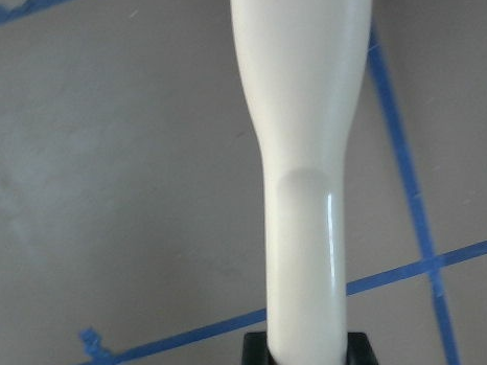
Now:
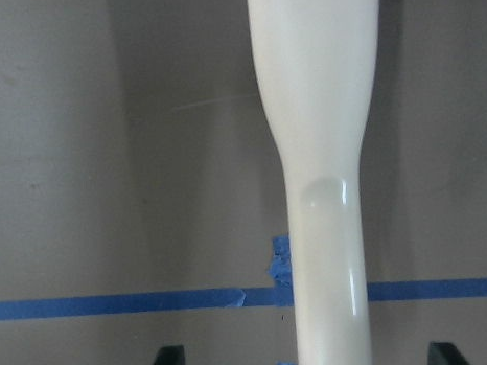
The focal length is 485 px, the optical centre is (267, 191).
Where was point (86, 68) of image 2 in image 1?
out of view
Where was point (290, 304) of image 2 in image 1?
out of view
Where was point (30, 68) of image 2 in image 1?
out of view
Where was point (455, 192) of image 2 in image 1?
[174, 280]
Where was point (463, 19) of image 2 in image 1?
[127, 187]
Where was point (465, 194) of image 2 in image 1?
[181, 279]
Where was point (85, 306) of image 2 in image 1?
out of view
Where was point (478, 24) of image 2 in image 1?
[138, 187]
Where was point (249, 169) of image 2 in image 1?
[42, 302]
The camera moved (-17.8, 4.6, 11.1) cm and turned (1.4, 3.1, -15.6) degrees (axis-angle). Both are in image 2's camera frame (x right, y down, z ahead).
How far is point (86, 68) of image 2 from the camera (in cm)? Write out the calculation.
Same point in image 1: out of view, so can't triangulate
Depth by eye ≈ 19.4 cm
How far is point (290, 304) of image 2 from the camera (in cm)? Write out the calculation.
Same point in image 1: out of view, so can't triangulate
Depth by eye ≈ 22.9 cm
